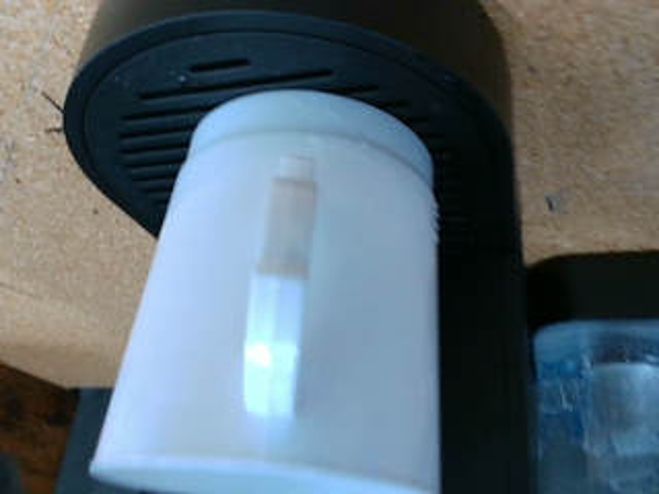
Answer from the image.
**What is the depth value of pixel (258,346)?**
That's 8.7 centimeters.

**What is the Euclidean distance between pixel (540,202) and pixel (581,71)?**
approx 6.9 centimeters

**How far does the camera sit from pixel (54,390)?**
Close to 56.3 centimeters.

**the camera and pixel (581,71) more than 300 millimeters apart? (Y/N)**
N

